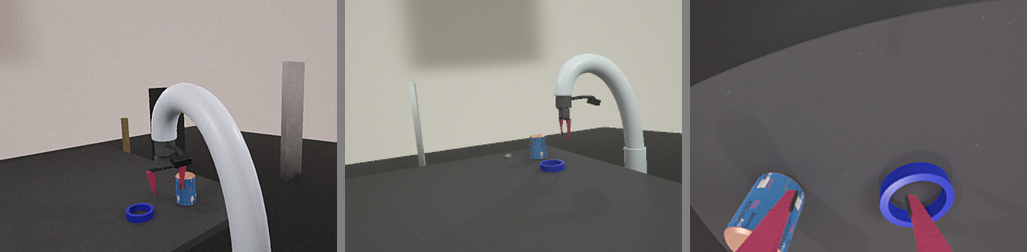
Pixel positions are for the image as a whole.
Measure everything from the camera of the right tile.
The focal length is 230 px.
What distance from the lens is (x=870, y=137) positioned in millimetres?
262

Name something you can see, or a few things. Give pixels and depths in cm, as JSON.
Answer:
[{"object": "can", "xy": [760, 206], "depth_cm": 23.0}]

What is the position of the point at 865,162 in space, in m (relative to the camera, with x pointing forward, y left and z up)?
(0.278, -0.009, -0.046)

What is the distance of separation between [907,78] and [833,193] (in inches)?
7.11

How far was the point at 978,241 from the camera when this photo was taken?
1.135 ft

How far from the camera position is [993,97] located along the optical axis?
0.232 meters

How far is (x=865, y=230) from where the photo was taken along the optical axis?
335 millimetres

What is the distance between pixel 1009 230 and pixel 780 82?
17.95 inches

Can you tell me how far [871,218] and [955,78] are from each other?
228 millimetres

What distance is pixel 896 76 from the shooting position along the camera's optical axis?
0.754 ft

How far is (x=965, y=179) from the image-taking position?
28.3 centimetres

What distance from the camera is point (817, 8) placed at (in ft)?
2.542

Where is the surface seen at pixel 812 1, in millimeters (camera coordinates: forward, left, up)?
(763, 175, 472)

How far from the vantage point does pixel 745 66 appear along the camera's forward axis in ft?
0.765
